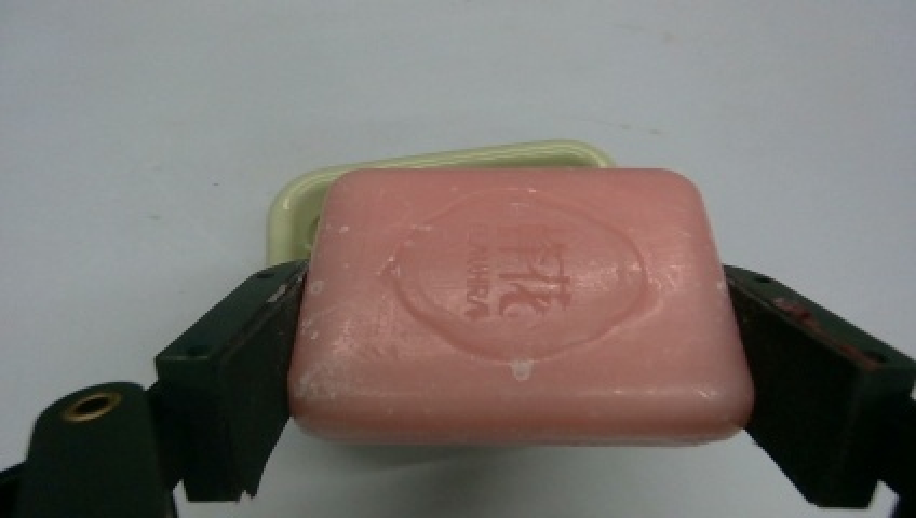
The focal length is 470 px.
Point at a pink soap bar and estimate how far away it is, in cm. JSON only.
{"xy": [517, 318], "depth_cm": 7.9}
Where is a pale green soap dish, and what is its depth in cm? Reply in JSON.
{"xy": [297, 206], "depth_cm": 15.7}
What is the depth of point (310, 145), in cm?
20.9
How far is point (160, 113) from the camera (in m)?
0.216
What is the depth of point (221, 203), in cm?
19.3
